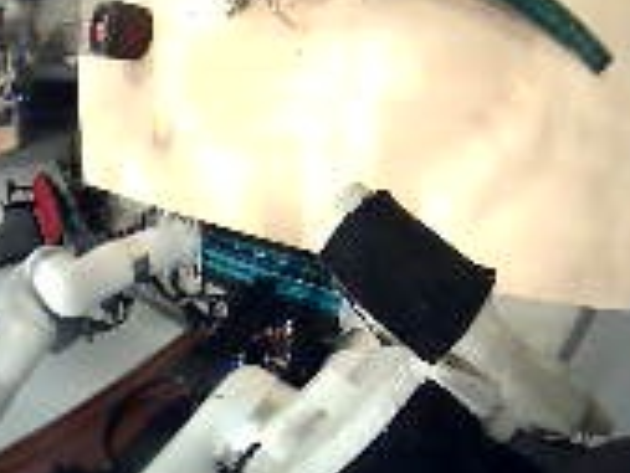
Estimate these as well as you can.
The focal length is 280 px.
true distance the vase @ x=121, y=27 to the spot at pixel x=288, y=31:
31.9 cm
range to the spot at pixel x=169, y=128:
45.3 cm
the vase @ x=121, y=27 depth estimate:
33.0 cm
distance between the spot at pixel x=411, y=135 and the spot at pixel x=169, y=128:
41.9 cm
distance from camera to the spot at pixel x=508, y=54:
24.3 cm
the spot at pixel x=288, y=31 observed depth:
31.8 cm
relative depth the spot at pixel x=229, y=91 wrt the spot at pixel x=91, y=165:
-22.5 cm
